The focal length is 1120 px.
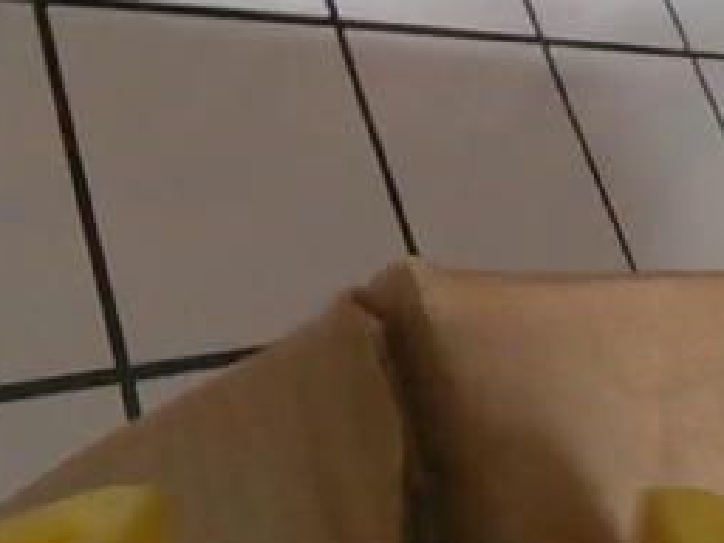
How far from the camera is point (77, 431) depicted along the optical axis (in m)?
0.248

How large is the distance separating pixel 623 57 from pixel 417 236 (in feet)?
0.523

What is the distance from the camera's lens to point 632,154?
1.374ft

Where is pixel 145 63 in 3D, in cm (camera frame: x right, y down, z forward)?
(-5.8, -5.6, 29.6)

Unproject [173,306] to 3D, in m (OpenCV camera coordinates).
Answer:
(-0.045, 0.008, 0.274)

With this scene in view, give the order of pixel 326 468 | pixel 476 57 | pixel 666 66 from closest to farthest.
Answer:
pixel 326 468, pixel 476 57, pixel 666 66

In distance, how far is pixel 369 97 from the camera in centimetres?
34.3

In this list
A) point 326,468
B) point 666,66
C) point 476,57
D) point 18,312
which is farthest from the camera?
point 666,66

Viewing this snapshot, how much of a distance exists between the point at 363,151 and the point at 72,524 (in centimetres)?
25.3

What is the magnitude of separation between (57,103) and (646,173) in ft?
0.763

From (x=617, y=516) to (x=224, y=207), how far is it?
0.683ft

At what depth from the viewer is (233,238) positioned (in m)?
0.291

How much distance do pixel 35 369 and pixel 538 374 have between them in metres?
0.171

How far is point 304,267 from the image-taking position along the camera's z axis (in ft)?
0.993

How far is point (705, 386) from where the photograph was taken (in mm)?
112

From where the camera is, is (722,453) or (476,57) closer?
(722,453)

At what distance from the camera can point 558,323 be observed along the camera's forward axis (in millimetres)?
103

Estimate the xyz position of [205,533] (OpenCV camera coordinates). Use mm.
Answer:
(-13, 21, 94)

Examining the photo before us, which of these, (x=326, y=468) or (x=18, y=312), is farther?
(x=18, y=312)

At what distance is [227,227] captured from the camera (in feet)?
0.959

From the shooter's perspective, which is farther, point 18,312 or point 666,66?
point 666,66

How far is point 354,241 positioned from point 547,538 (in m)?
0.226

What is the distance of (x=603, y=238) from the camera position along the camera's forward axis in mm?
387
